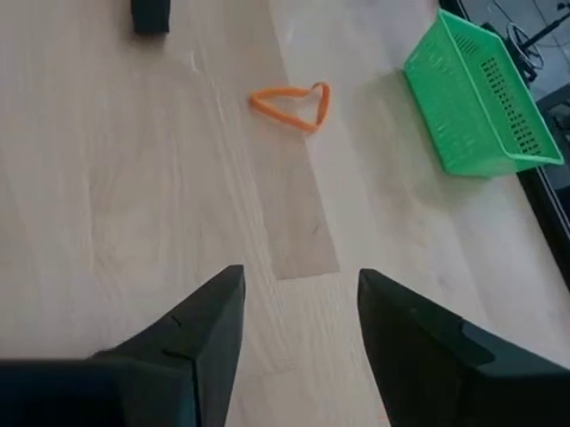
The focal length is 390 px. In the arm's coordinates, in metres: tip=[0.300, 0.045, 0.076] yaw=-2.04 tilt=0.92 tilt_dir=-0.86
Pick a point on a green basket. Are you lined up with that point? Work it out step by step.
Green basket: at (492, 136)
Where the gripper would land, going straight down: (204, 332)
Error right in the image ≈ 0.210 m
Error up in the image ≈ 0.160 m
Image right, in the arm's axes = (cos(yaw), sin(yaw)) = (cos(-2.04), sin(-2.04)) = (-0.452, -0.892)
Image up, in the arm's axes = (-sin(yaw), cos(yaw)) = (0.892, -0.452)
Move = error right × image right + error up × image up = 0.210 × (-0.452, -0.892) + 0.160 × (0.892, -0.452) = (0.048, -0.260) m
New position = tip + move = (0.300, 0.045) + (0.048, -0.260) = (0.348, -0.215) m
Length of the move = √(0.048² + (-0.260)²) = 0.264 m
Lined up (within 0.02 m)? 0.264 ≥ 0.02, so no
